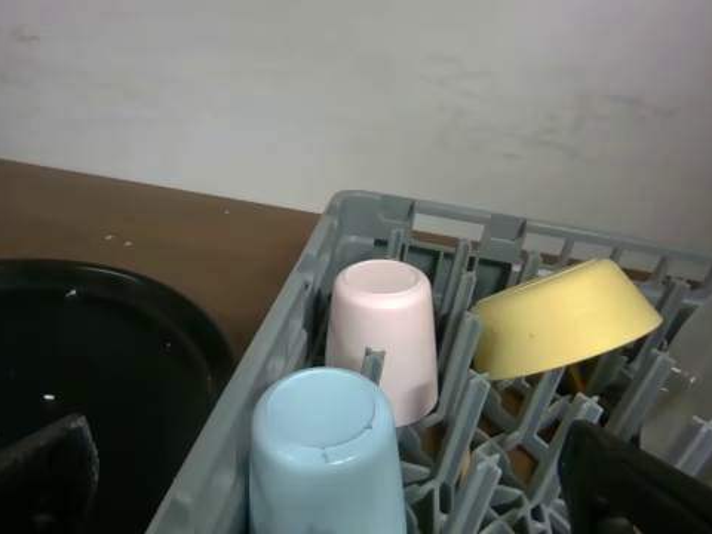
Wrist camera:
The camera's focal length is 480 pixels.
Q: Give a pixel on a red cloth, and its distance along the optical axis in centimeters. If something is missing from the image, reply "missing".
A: missing
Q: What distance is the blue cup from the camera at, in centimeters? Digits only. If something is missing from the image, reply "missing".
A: 17.8
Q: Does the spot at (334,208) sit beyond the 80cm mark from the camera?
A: No.
